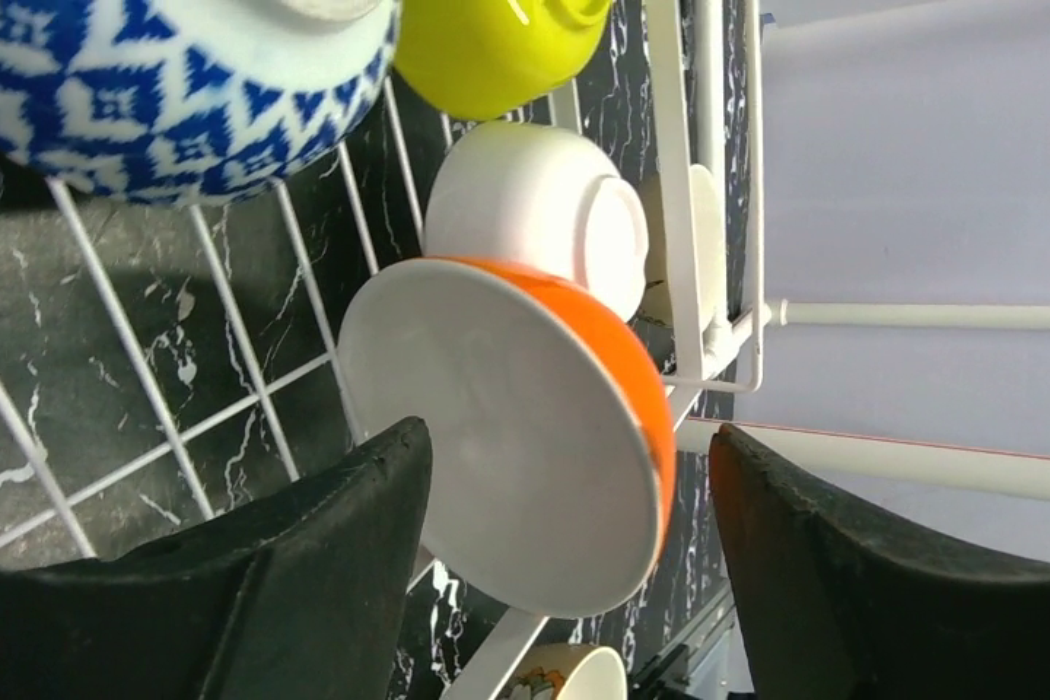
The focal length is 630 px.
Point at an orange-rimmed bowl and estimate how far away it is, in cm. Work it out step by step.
Location: (483, 349)
Edge pixels: (416, 259), (629, 597)
Apparent size = sqrt((629 - 416)^2 + (597 - 259)^2) = 400 px
Physical size ≈ 10.4 cm
Depth = focal length * physical size / apparent size = 630 * 10.4 / 400 = 16.4 cm
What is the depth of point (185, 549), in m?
0.074
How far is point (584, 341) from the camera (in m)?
0.145
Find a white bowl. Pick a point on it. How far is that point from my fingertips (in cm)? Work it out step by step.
Where the fingertips would meet: at (567, 431), depth ≈ 14.9 cm
White bowl: at (535, 204), depth ≈ 21.8 cm
Forward = object depth - fingertip depth = 21.8 - 14.9 = 6.9 cm
Right of the fingertips ≈ -1.2 cm
Down from the fingertips ≈ -7.0 cm
Distance = sqrt(forward^2 + right^2 + down^2) = sqrt(6.9^2 + (-1.2)^2 + (-7.0)^2) = 9.9 cm
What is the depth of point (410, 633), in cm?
30.6
